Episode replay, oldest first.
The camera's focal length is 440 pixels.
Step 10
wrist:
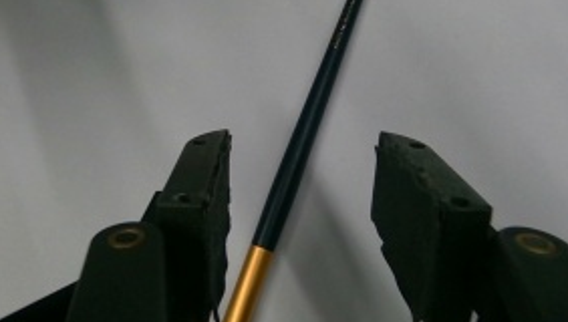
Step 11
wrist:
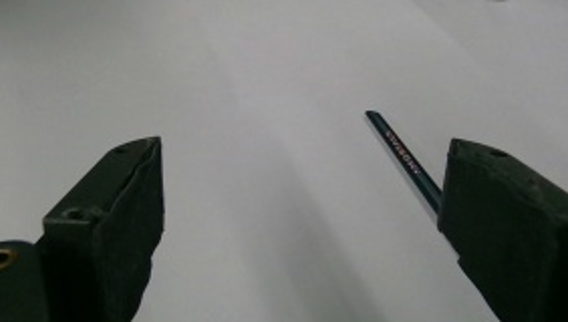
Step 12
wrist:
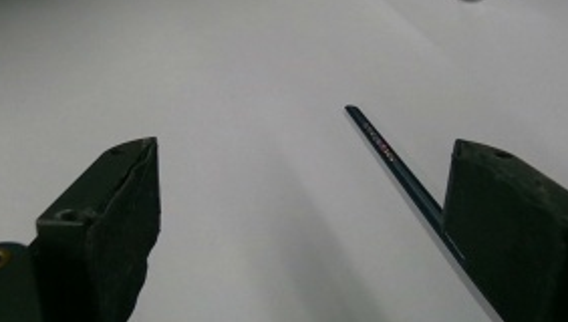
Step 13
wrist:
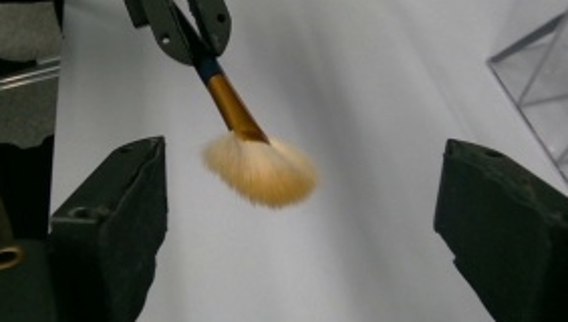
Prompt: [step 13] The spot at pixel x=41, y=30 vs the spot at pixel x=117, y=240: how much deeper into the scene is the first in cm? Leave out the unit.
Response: 117.0

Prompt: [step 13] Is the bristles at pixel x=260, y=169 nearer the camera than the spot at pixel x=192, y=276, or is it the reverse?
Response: bristles at pixel x=260, y=169

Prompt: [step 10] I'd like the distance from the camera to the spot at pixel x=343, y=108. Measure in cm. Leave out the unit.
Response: 15.2

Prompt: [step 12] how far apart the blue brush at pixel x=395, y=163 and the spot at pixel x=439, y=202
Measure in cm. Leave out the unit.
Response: 2.4

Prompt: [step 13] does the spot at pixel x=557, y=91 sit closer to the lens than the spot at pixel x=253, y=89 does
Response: Yes.

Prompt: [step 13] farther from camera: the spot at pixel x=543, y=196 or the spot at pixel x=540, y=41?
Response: spot at pixel x=540, y=41

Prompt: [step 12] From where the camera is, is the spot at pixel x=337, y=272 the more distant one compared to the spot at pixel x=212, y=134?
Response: No.

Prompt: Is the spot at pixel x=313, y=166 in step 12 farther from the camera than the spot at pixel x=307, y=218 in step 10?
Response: Yes.

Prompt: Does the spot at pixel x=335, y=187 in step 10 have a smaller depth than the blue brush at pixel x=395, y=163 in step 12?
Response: Yes.

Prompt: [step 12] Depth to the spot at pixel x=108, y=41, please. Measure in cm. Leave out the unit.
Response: 27.4

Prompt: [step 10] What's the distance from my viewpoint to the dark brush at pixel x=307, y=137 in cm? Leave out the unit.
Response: 14.6

